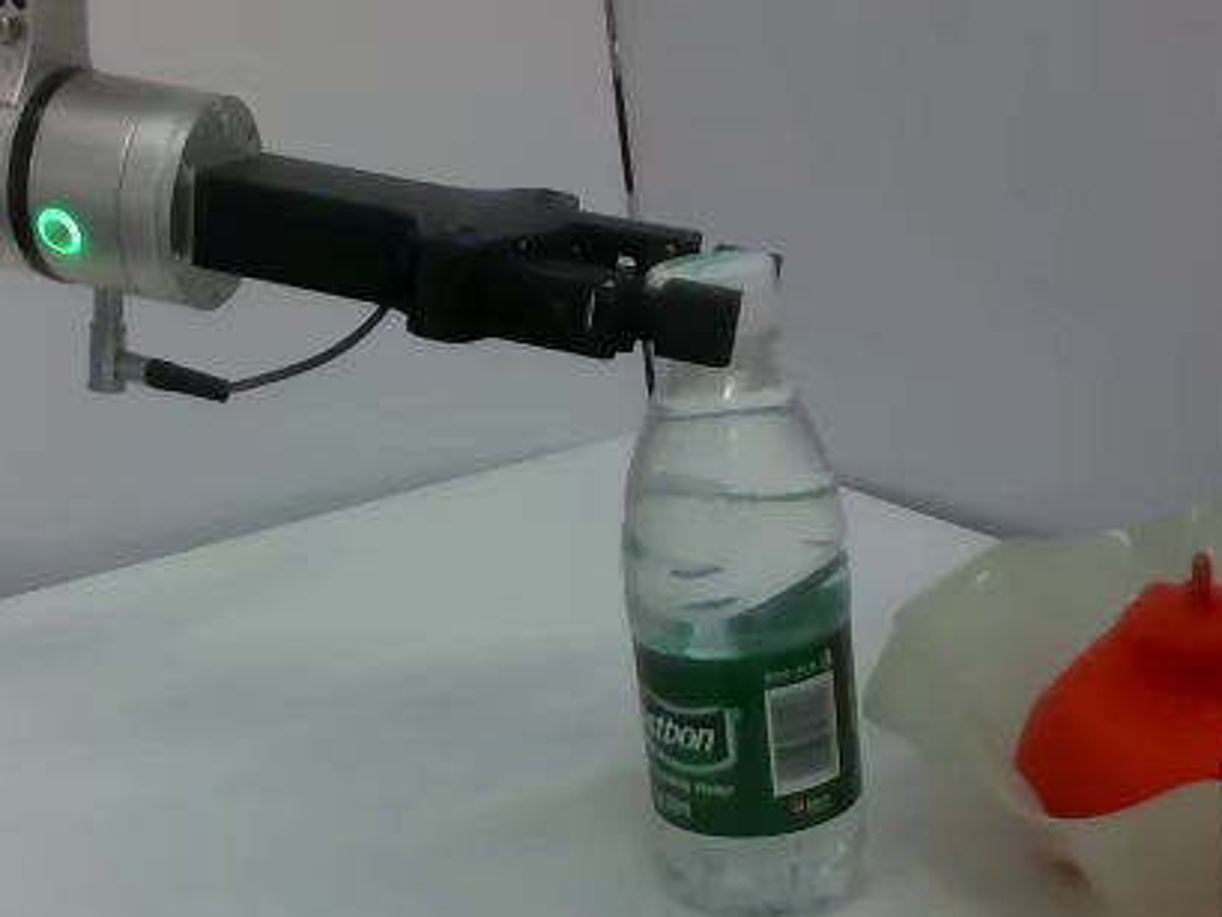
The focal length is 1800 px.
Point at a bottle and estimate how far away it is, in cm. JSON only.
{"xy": [736, 521], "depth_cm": 45.9}
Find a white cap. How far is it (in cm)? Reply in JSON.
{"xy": [751, 273], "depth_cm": 44.8}
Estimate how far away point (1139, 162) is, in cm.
63.9
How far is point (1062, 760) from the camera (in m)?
0.488
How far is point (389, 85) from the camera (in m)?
0.889
